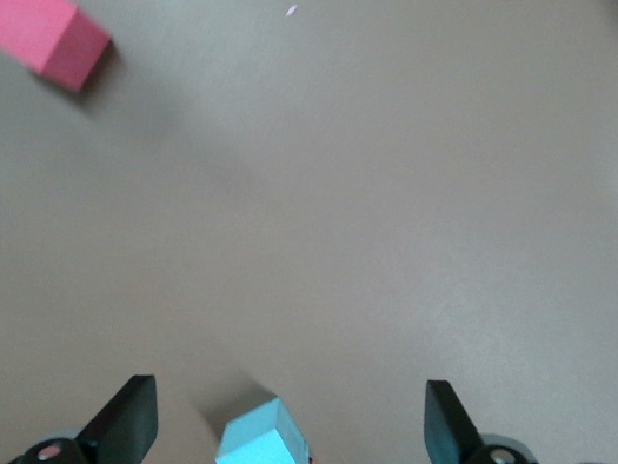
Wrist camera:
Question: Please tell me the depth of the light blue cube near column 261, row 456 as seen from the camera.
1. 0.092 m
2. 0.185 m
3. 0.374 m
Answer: 3. 0.374 m

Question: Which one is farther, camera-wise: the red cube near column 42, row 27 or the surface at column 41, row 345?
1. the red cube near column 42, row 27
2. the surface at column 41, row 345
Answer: 2. the surface at column 41, row 345

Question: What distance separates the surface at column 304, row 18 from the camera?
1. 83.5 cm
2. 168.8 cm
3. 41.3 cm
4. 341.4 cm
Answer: 3. 41.3 cm

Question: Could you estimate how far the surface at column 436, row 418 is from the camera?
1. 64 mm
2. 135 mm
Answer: 2. 135 mm

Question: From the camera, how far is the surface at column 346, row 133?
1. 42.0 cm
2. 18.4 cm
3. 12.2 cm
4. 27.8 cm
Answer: 1. 42.0 cm

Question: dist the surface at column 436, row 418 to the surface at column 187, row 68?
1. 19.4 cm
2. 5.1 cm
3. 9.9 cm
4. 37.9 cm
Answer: 4. 37.9 cm

